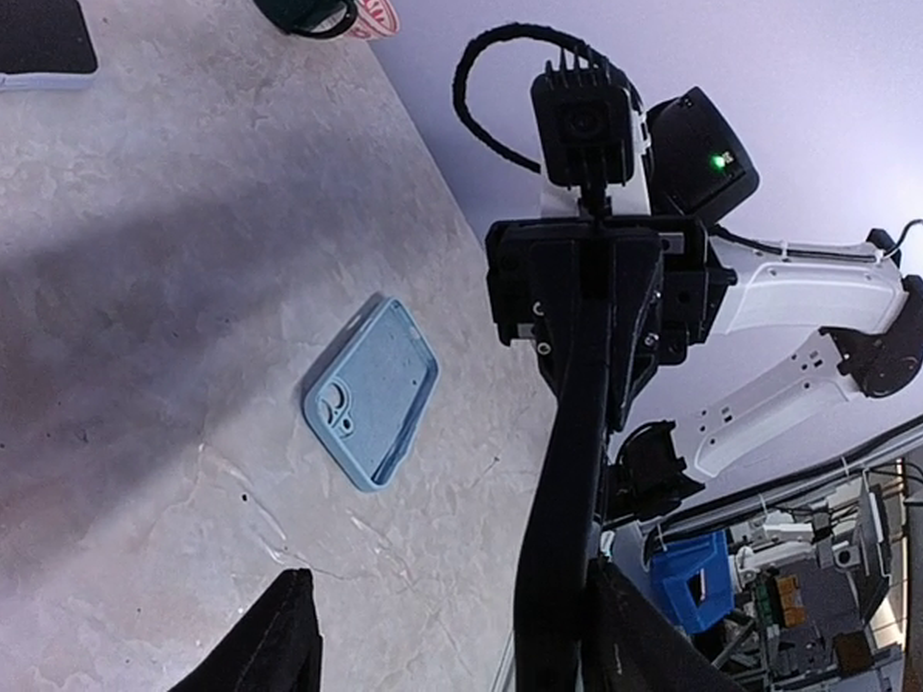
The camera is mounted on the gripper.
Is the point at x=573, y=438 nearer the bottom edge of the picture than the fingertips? No.
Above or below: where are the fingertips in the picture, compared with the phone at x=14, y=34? In the picture, the fingertips are below the phone at x=14, y=34.
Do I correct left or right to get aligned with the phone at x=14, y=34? Should be left.
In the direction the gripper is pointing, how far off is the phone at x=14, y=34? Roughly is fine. Approximately 17 cm.
